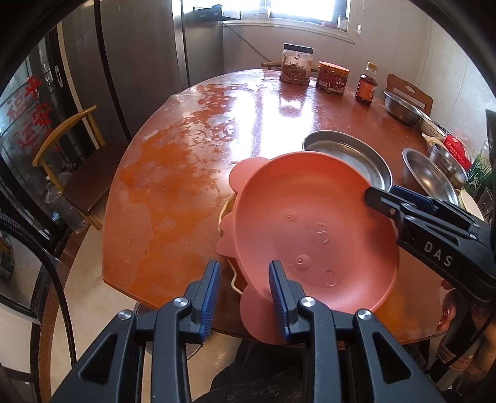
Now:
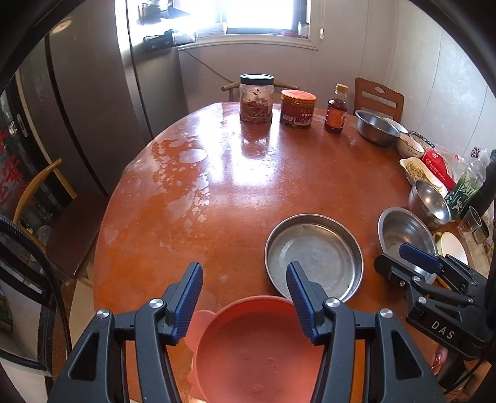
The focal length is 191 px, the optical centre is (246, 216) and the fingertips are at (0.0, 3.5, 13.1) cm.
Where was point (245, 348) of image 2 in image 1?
[293, 209]
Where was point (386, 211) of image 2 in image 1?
[408, 149]
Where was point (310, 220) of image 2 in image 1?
[341, 139]
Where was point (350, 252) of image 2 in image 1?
[378, 171]
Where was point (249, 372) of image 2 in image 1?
[295, 239]
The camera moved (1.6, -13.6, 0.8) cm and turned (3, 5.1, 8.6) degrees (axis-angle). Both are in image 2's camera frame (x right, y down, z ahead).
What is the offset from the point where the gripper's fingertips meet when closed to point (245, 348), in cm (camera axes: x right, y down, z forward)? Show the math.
Match in image 1: (293, 209)
Lens distortion: too large to triangulate
Depth by eye ~ 16.1 cm
Right of the camera ~ 0.0 cm
Down from the camera ~ 13.5 cm
Offset = (right, down, depth) - fingertips = (0.0, 13.5, 16.1) - (0.0, 3.5, 13.1) = (0.0, 10.0, 3.0) cm
If I closed now, would that point be between the fingertips? no
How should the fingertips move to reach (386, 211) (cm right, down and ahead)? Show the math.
Match in image 1: (408, 149)
Lens distortion: too large to triangulate
Depth by eye ~ 24.6 cm
Right of the camera ~ 22.6 cm
Down from the camera ~ -0.8 cm
Offset = (right, down, depth) - fingertips = (22.6, -0.8, 24.6) - (0.0, 3.5, 13.1) = (22.6, -4.3, 11.5) cm
If I closed now, would that point be between the fingertips? no
